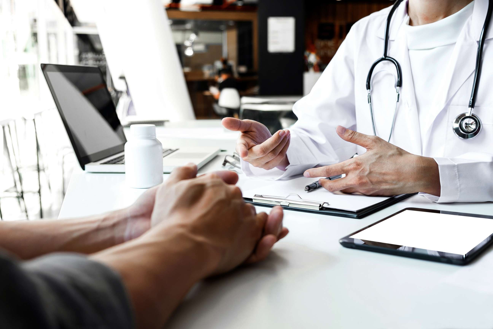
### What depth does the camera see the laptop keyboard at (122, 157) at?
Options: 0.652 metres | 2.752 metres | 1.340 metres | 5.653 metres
1.340 metres

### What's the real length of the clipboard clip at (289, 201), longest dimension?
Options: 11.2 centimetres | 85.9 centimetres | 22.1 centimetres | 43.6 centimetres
11.2 centimetres

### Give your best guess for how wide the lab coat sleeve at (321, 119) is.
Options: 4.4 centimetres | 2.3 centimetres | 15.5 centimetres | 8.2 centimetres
15.5 centimetres

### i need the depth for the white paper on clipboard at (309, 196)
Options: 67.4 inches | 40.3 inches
40.3 inches

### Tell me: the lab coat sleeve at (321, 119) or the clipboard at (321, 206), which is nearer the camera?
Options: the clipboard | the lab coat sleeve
the clipboard

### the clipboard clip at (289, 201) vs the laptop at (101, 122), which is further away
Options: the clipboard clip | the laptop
the laptop

